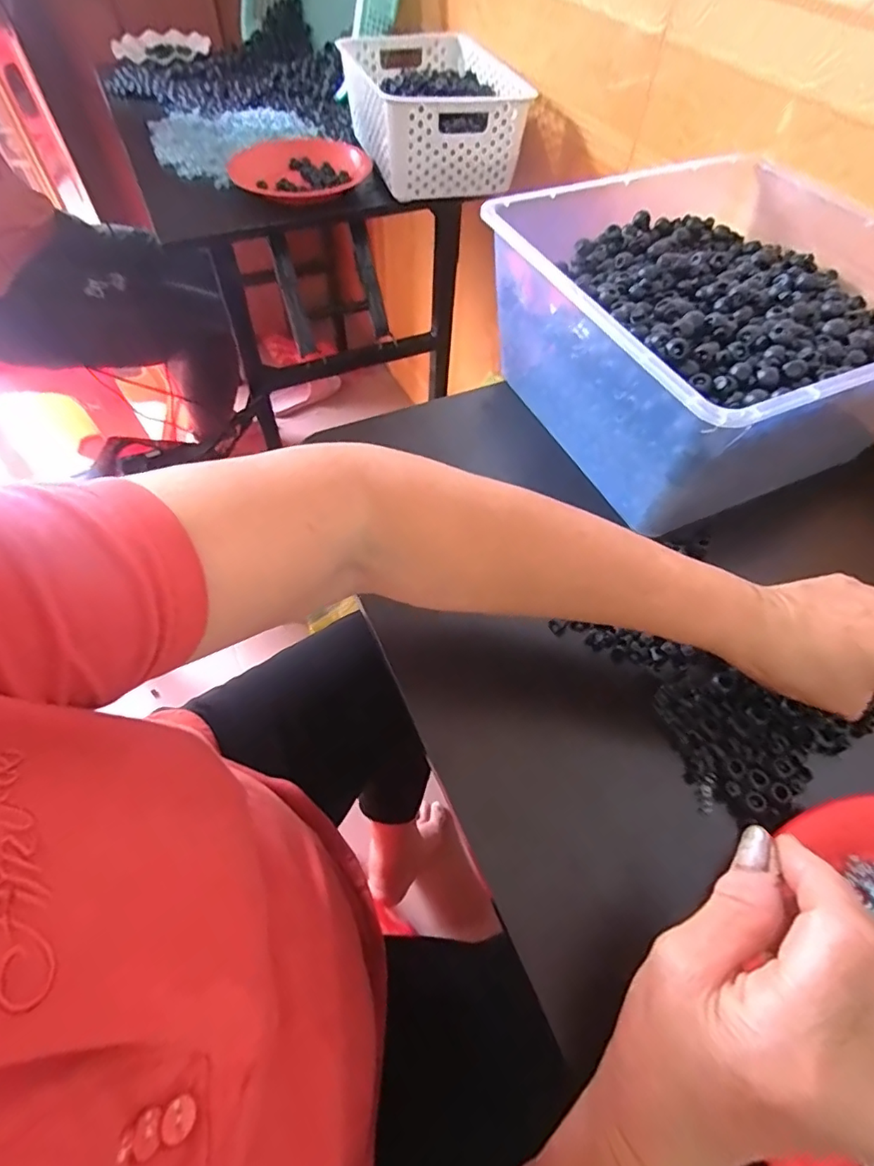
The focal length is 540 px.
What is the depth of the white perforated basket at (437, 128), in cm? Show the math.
Edges: (346, 94), (537, 94)
Real size ≈ 28.6 cm
Size in pixels = 537 − 346 = 191 px
Distance from the camera = focal length × real size ÷ size in pixels = 540 × 28.6 ÷ 191 = 80.9 cm
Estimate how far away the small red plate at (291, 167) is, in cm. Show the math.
Edges: (226, 171), (371, 171)
Real size ≈ 20.9 cm
Size in pixels = 371 − 226 = 145 px
Distance from the camera = focal length × real size ÷ size in pixels = 540 × 20.9 ÷ 145 = 77.8 cm
